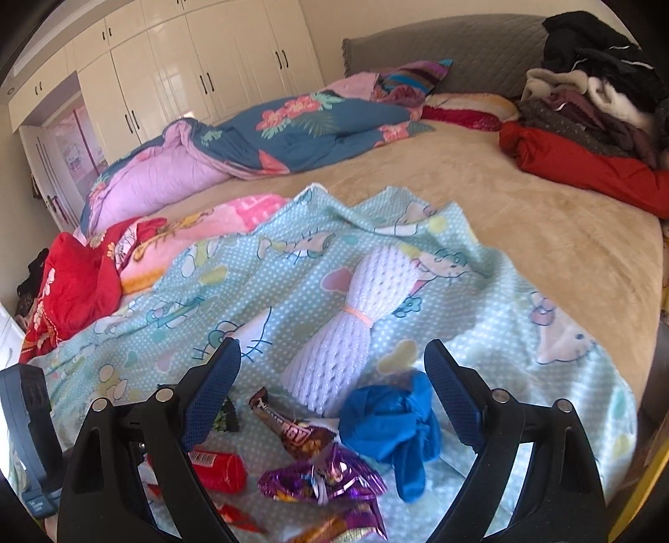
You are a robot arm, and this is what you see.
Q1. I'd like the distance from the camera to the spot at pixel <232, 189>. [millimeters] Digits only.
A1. 726

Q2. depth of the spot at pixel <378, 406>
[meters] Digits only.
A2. 0.145

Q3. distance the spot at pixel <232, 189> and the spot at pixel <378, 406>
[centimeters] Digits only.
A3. 75.9

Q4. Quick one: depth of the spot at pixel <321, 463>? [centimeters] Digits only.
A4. 12.8

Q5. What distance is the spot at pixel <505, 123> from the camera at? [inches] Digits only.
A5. 19.2

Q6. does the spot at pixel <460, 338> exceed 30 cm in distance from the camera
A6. No.

